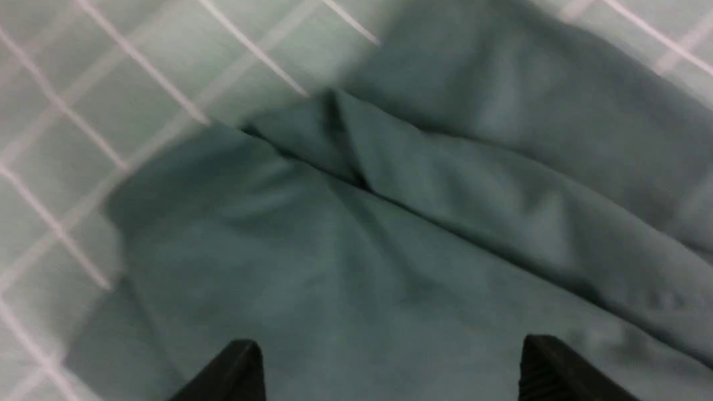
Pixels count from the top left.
**For my depth test, please say which of the green cloth at <398, 241> and the spot at <306, 0> is the farther object. Answer in a sentence.**
Of the two, the green cloth at <398, 241> and the spot at <306, 0>, the farther is the spot at <306, 0>.

**Can you tell how far the spot at <352, 395> is from the camera? Round it. Answer in a sentence.**
Along the camera's viewing axis, the spot at <352, 395> is 9 inches out.

**Taking depth into account, what's the distance between the green cloth at <398, 241> and the spot at <306, 0>? Round it. Answer in a sentence.**
The green cloth at <398, 241> and the spot at <306, 0> sit about 5 inches from each other.

**Let me check the distance from the spot at <538, 271> to the spot at <83, 24>. Round it. Answer in a sentence.**
Taking depth into account, the spot at <538, 271> and the spot at <83, 24> are 10 inches apart.

